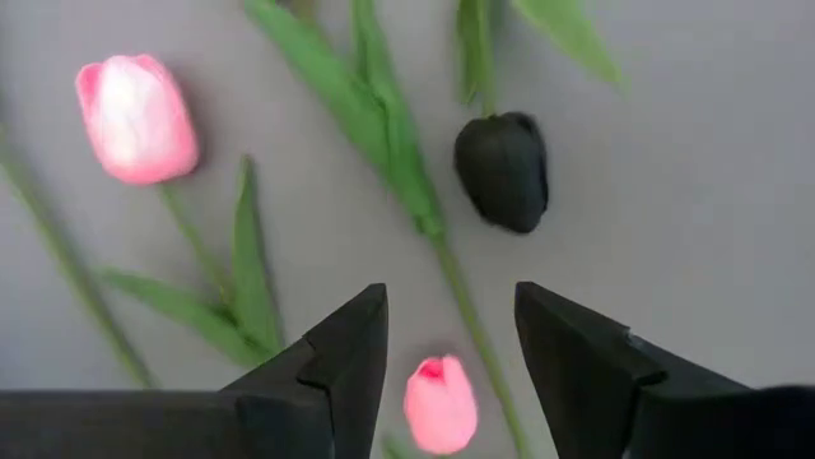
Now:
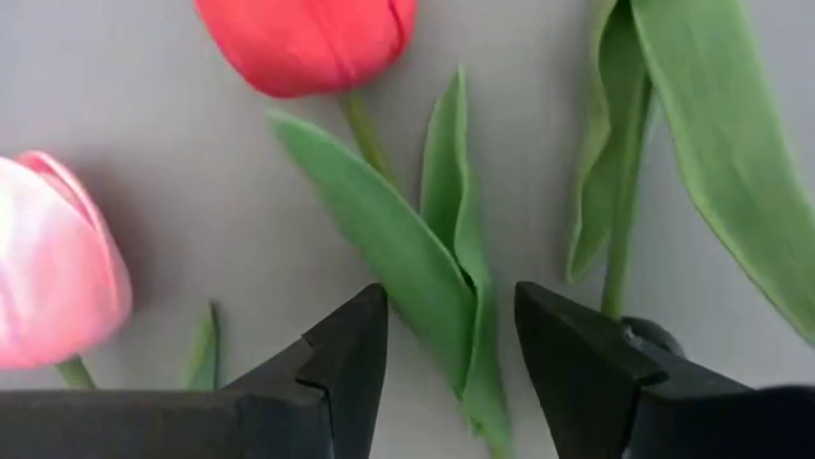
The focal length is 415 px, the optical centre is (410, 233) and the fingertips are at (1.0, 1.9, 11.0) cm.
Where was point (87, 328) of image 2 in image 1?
[174, 162]
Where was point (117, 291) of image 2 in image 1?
[190, 142]
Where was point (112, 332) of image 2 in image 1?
[188, 166]
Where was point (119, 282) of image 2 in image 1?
[191, 137]
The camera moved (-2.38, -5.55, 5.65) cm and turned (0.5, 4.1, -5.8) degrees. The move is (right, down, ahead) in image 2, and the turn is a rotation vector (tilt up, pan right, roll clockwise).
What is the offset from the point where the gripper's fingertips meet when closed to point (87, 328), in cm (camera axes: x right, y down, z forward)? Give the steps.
Match in image 1: (174, 162)
Lens distortion: small
Without the rotation = (174, 162) rotated by (-0.5, -4.1, 5.8) degrees = (142, 137)
Parallax in y = 137 − 328 = -191 px
Pixels from centre = 137 − 233 = -96 px
Depth = (focal length × move down − pixels from centre × move ahead) / parallax = (415 × (-5.55) − (-96) × 5.65) / (-191) = (-2303.25 − (-542.4)) / (-191) = -1760.85 / (-191) = 9.2 cm
Right of the camera = (x − centre x) × depth / focal length = (87 − 410) × 9.2 / 415 = -7.2 cm
Down from the camera = (y − centre y) × depth / focal length = (328 − 233) × 9.2 / 415 = 2.1 cm
Offset = (right, down, depth) − fingertips = (-7.2, 2.1, 9.2) − (1.0, 1.9, 11.0) = (-8.2, 0.2, -1.8) cm
Would the fingertips close on that exact spot? no
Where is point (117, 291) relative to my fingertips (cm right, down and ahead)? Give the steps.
Match in image 1: (190, 142)
Lens distortion: small
Without the rotation = (190, 142) rotated by (-0.5, -4.1, 5.8) degrees = (162, 118)
Parallax in y = 118 − 291 = -173 px
Pixels from centre = 118 − 233 = -115 px
Depth = (focal length × move down − pixels from centre × move ahead) / parallax = (415 × (-5.55) − (-115) × 5.65) / (-173) = (-2303.25 − (-649.75)) / (-173) = -1653.5 / (-173) = 9.6 cm
Right of the camera = (x − centre x) × depth / focal length = (117 − 410) × 9.6 / 415 = -6.8 cm
Down from the camera = (y − centre y) × depth / focal length = (291 − 233) × 9.6 / 415 = 1.3 cm
Offset = (right, down, depth) − fingertips = (-6.8, 1.3, 9.6) − (1.0, 1.9, 11.0) = (-7.8, -0.6, -1.4) cm
Would the fingertips close on that exact spot? no
